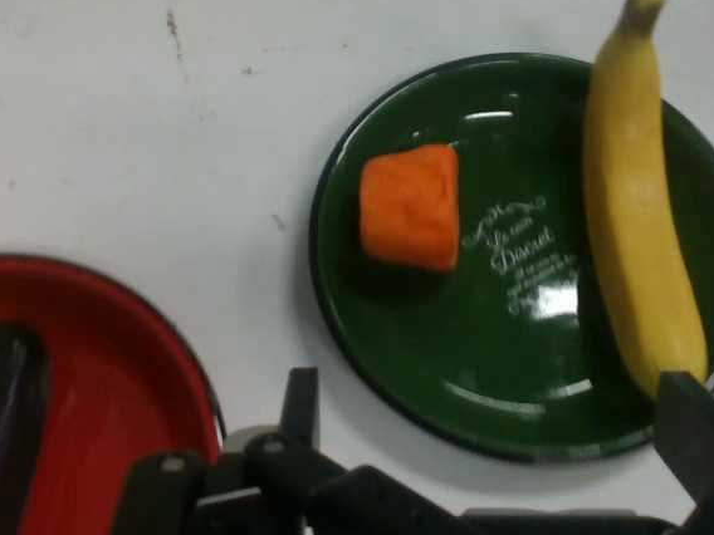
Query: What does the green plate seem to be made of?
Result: It seems to be made of enamel-coated metal.
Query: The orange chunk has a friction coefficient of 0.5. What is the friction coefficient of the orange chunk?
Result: The orange chunk's friction coefficient is 0.5.
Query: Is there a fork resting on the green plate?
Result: No, there is no fork on the green plate.
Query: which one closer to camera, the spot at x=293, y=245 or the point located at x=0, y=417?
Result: the point located at x=0, y=417
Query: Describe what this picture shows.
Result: A green plate holding a banana and an orange chunk sits on a white surface beside a red dish with a dark, shiny object in it, with black gripper parts along the bottom edge.
